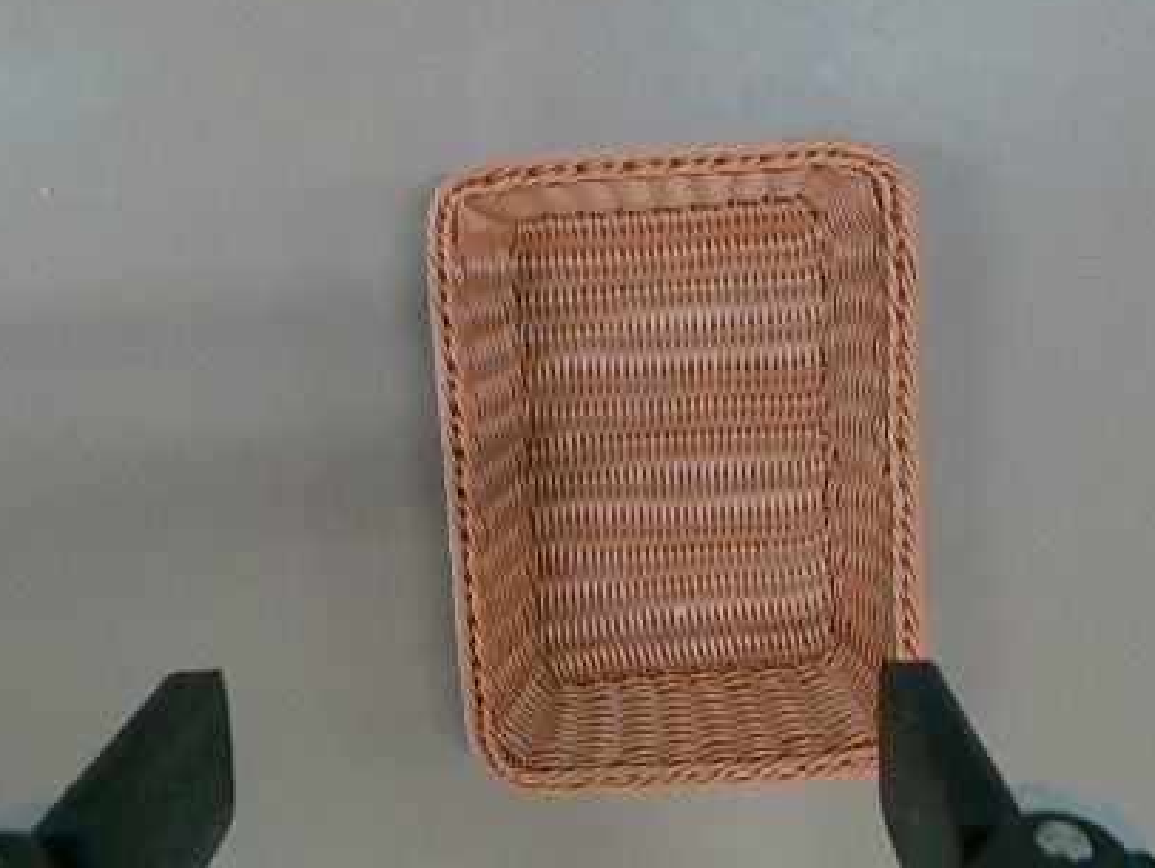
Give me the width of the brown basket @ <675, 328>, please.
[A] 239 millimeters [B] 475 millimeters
A
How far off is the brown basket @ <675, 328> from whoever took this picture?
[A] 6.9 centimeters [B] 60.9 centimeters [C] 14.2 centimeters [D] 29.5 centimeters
B
